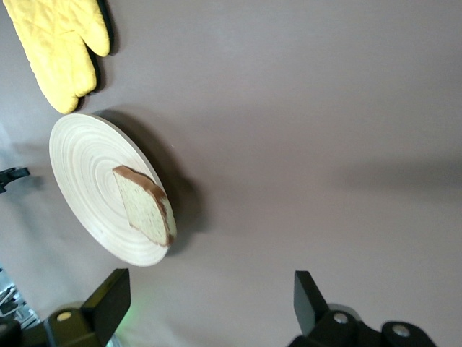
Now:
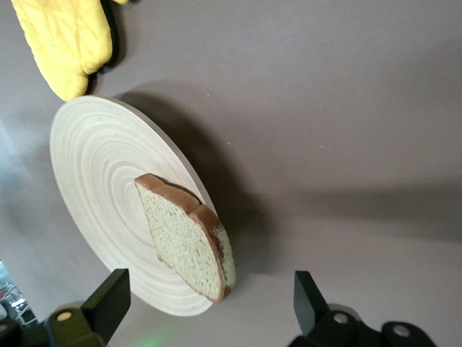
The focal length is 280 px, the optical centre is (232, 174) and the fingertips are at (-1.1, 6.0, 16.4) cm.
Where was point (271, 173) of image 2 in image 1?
[198, 165]
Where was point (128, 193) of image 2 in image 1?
[108, 179]
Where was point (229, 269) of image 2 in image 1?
[171, 223]
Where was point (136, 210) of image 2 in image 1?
[113, 191]
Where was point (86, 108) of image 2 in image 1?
[78, 121]
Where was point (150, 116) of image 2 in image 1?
[121, 128]
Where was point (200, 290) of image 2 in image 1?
[156, 240]
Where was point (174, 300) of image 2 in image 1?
[142, 254]
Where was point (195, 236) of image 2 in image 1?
[150, 204]
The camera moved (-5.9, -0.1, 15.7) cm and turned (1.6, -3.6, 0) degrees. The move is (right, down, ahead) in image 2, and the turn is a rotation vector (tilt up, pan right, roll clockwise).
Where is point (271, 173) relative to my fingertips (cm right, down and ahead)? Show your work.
Same point in image 1: (198, 165)
Lens distortion: small
Without the rotation = (198, 165) rotated by (-1.6, 3.6, 0) degrees = (216, 173)
Disparity in x = 216 - 271 = -55 px
Pixels from centre = 216 - 232 = -16 px
Depth = (focal length · move right - pixels from centre · move ahead) / disparity = (280 · (-5.9) - (-16) · 15.7) / (-55) = (-1652 - (-251.2)) / (-55) = -1400.8 / (-55) = 25.5 cm
Right of the camera = (x - centre x) · depth / focal length = (271 - 232) · 25.5 / 280 = 3.6 cm
Down from the camera = (y - centre y) · depth / focal length = (173 - 174) · 25.5 / 280 = -0.1 cm
Offset = (right, down, depth) - fingertips = (3.6, -0.1, 25.5) - (-1.1, 6.0, 16.4) = (4.7, -6.1, 9.1) cm
Would closing now pinch that exact spot? no
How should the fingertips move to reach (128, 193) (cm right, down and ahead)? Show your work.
Same point in image 1: (108, 179)
Lens distortion: small
Without the rotation = (108, 179) rotated by (-1.6, 3.6, 0) degrees = (128, 187)
Disparity in y = 187 - 193 = -6 px, too small to triangulate
Depth by eye ≈ 36.7 cm
Right of the camera = (x - centre x) · depth / focal length = (128 - 232) · 36.7 / 280 = -13.6 cm
Down from the camera = (y - centre y) · depth / focal length = (193 - 174) · 36.7 / 280 = 2.5 cm
Offset = (right, down, depth) - fingertips = (-13.6, 2.5, 36.7) - (-1.1, 6.0, 16.4) = (-12.5, -3.5, 20.3) cm
Would closing now pinch that exact spot? no
